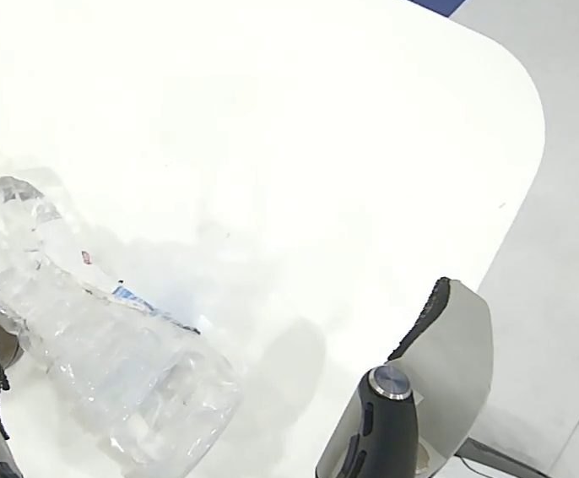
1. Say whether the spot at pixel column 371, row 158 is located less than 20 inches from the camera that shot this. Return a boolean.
true
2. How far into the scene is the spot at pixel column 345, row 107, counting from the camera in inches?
approx. 8.3 inches
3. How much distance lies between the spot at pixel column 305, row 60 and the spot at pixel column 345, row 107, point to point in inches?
approx. 1.2 inches
